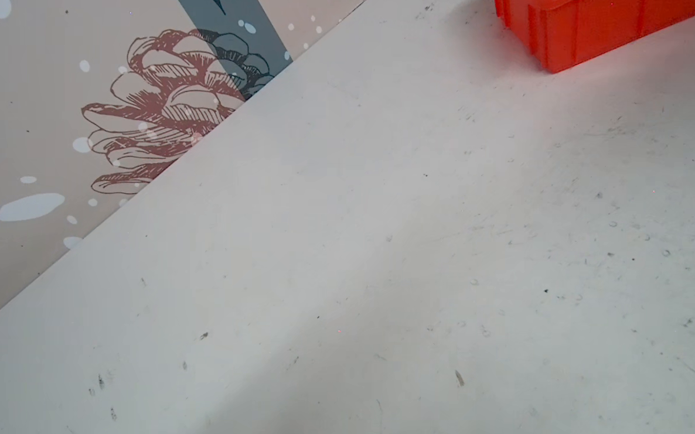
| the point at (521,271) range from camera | 23cm |
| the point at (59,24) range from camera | 42cm |
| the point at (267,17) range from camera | 54cm |
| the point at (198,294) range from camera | 33cm |
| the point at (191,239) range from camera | 38cm |
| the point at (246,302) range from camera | 30cm |
